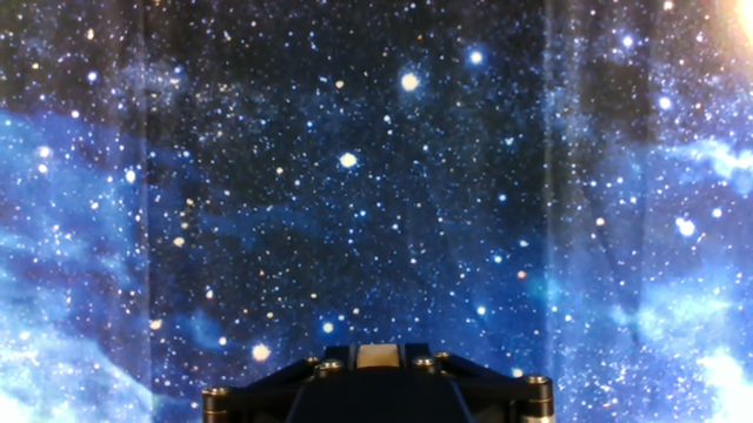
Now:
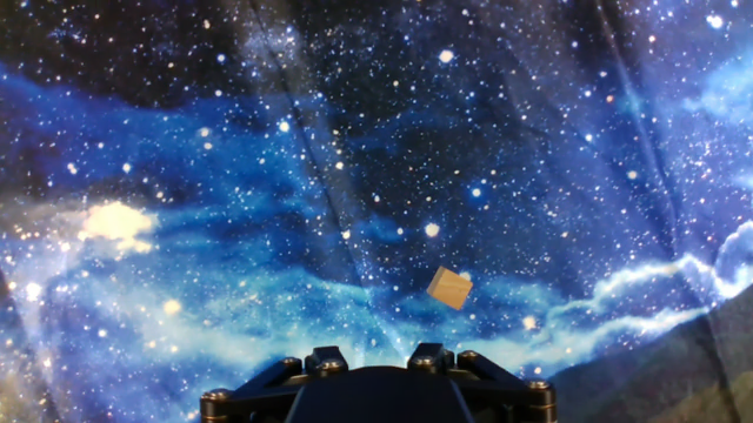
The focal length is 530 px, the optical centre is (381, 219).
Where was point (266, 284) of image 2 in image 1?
[50, 346]
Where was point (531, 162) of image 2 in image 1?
[403, 315]
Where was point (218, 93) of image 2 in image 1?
[75, 114]
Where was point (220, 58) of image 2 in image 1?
[91, 76]
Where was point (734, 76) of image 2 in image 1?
[687, 301]
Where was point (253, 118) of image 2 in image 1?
[102, 154]
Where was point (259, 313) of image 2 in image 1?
[31, 375]
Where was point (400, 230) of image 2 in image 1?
[223, 340]
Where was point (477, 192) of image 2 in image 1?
[329, 327]
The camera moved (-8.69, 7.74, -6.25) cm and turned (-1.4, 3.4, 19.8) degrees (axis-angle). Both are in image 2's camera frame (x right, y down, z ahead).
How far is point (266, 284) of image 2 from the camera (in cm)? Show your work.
Same point in image 1: (50, 346)
Lens distortion: small
With the camera's turn undone = (50, 346) rotated by (1.4, -3.4, -19.8) degrees = (71, 450)
Disparity in x = 71 - 266 = -195 px
Pixels from centre = 71 - 381 = -310 px
Depth = (focal length * move right - pixels from centre * move ahead) / disparity = (530 * (-8.69) - (-310) * (-6.25)) / (-195) = (-4605.7 - 1937.5) / (-195) = -6543.2 / (-195) = 33.6 cm
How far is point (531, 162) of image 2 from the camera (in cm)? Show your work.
Same point in image 1: (403, 315)
Lens distortion: small
With the camera's turn undone = (403, 315) rotated by (1.4, -3.4, -19.8) degrees = (401, 294)
Disparity in y = 294 - 162 = 132 px
Pixels from centre = 294 - 219 = 75 px
Depth = (focal length * move down - pixels from centre * move ahead) / disparity = (530 * 7.74 - 75 * (-6.25)) / 132 = (4102.2 - (-468.75)) / 132 = 4570.95 / 132 = 34.6 cm
